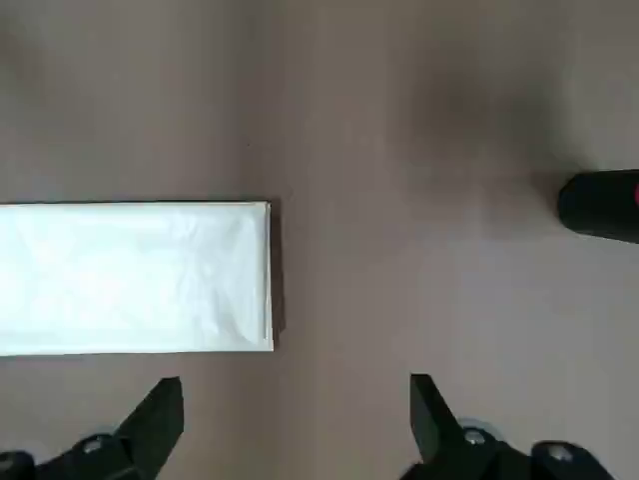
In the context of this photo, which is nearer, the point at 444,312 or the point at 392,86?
the point at 392,86

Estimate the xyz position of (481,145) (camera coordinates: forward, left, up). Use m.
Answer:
(0.576, -0.241, 0.144)

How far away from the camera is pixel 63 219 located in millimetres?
593

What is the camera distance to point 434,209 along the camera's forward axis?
0.590m

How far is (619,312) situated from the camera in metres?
0.611

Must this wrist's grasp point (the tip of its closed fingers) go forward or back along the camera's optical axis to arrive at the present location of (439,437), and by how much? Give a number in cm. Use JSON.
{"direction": "back", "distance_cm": 4.9}

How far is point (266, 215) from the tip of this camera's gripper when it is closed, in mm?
441

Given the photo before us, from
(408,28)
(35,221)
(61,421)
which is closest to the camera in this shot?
(408,28)

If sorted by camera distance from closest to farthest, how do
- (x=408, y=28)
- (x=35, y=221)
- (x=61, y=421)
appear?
(x=408, y=28), (x=35, y=221), (x=61, y=421)

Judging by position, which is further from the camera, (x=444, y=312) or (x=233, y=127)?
(x=444, y=312)

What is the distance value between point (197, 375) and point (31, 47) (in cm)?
55.4

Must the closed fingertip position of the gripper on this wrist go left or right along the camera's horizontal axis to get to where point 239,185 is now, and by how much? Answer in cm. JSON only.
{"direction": "left", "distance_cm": 11.6}

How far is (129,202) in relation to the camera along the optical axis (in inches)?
23.44

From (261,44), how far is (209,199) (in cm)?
24.0

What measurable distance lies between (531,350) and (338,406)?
0.326m

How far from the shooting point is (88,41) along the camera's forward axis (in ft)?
1.835

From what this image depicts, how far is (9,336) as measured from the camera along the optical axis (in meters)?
0.622

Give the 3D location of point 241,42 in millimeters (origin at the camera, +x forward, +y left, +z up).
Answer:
(558, 116, 289)

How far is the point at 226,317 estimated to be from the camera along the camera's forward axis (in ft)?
2.002

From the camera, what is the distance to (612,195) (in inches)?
18.06

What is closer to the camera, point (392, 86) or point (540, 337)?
point (392, 86)

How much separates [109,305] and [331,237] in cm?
37.2

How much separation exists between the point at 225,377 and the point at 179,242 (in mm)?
234

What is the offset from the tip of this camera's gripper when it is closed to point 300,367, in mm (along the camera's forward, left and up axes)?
(475, 25, -150)

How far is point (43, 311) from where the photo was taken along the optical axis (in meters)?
0.615

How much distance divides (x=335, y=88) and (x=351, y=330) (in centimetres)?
37.2

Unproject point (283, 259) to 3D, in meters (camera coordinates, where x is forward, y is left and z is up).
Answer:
(0.607, 0.059, -0.028)
